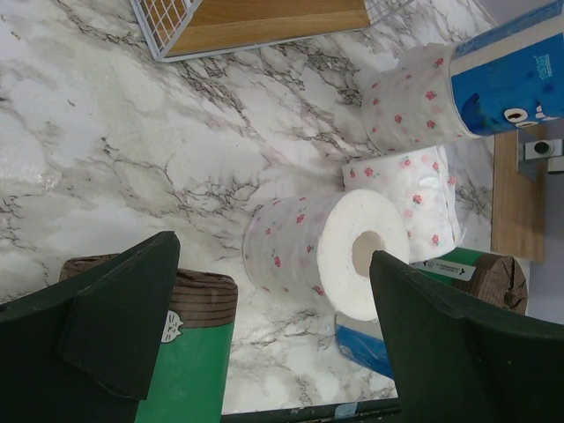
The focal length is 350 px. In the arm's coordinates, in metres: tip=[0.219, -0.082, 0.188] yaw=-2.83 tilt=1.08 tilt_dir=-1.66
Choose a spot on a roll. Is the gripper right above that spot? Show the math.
Roll: pixel (308, 246)
Spot straight below the gripper: (154, 250)
Offset right in the image ≈ 0.086 m
Offset up in the image ≈ 0.004 m
Image right, in the arm's axes = (cos(yaw), sin(yaw)) = (cos(-2.83), sin(-2.83)) = (-0.952, -0.307)
Image up, in the arm's axes = (-sin(yaw), cos(yaw)) = (0.307, -0.952)
Move = offset right · image right + offset up · image up = 0.086 · (-0.952, -0.307) + 0.004 · (0.307, -0.952) = (-0.081, -0.030) m
New position = tip + move = (0.219, -0.082) + (-0.081, -0.030) = (0.138, -0.112) m
Length of the move = √((-0.081)² + (-0.030)²) = 0.086 m
Lined up (within 0.02 m)? 0.086 ≥ 0.02, so no
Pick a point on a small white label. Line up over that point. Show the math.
Small white label: pixel (463, 272)
Spot straight below the gripper: (154, 250)
Offset right in the image ≈ 0.335 m
Offset up in the image ≈ -0.031 m
Image right, in the arm's axes = (cos(yaw), sin(yaw)) = (cos(-2.83), sin(-2.83)) = (-0.952, -0.307)
Image up, in the arm's axes = (-sin(yaw), cos(yaw)) = (0.307, -0.952)
Move = offset right · image right + offset up · image up = 0.335 · (-0.952, -0.307) + (-0.031) · (0.307, -0.952) = (-0.328, -0.073) m
New position = tip + move = (0.219, -0.082) + (-0.328, -0.073) = (-0.109, -0.155) m
Length of the move = √((-0.328)² + (-0.073)²) = 0.336 m
Lined up already (within 0.02 m)? 0.336 ≥ 0.02, so no
